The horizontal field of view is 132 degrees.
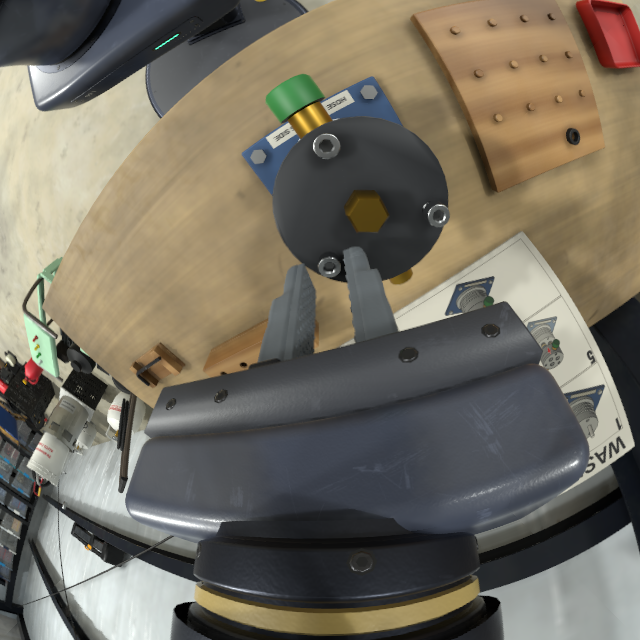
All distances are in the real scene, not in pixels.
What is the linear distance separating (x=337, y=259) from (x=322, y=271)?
0.037ft

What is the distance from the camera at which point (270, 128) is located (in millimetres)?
223

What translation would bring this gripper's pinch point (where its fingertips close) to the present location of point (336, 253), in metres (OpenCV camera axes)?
(0.005, -0.012, 0.006)

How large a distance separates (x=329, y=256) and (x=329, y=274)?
11 millimetres

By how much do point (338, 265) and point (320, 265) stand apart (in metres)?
0.01

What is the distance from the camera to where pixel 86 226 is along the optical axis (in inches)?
10.70

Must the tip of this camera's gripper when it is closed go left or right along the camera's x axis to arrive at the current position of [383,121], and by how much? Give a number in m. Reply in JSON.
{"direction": "right", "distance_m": 0.027}

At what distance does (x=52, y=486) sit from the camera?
122.61 inches

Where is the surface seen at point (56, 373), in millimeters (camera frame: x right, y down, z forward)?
(-1527, 310, 1075)

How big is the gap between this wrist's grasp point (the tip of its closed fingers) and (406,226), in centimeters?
5.2

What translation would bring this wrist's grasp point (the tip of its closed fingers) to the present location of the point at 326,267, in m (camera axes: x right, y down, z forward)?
(-0.001, -0.004, 0.008)

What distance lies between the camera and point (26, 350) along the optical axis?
1747 millimetres

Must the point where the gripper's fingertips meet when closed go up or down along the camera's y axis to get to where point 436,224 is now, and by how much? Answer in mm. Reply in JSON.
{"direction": "up", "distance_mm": 24}

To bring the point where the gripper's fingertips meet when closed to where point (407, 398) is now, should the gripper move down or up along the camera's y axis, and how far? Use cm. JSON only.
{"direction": "down", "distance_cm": 4.3}

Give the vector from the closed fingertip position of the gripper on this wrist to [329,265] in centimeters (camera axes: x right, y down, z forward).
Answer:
(0.1, -0.5, 0.7)

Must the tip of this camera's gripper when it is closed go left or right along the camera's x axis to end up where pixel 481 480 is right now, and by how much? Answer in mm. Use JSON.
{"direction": "right", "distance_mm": 21}

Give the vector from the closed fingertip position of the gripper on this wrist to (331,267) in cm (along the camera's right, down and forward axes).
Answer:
(0.2, -0.4, 0.8)

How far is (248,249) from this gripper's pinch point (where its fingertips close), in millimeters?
184

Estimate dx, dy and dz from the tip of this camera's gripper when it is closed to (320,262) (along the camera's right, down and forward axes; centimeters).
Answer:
(-0.5, -0.5, 0.1)

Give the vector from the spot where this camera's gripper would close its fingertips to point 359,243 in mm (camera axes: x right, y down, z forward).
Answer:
(18, -17, 2)
